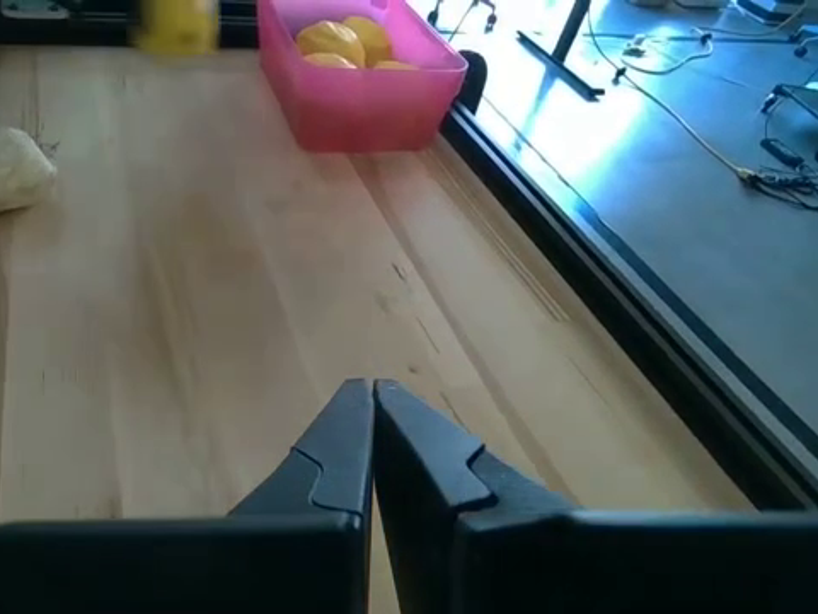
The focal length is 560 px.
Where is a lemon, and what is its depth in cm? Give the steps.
Position in the image: (326, 36)
Edges: (299, 34), (361, 47)
Span in pixels = sqrt((361 - 299)**2 + (47 - 34)**2) = 63 px
Actual span ~ 5.2 cm
Distance from the camera = focal length * actual span / span in pixels = 560 * 5.2 / 63 = 46.2 cm
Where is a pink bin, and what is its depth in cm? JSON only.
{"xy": [360, 110], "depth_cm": 39.0}
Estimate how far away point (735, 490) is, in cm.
26.2
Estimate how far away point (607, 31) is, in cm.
355.5
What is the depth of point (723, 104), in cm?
300.3
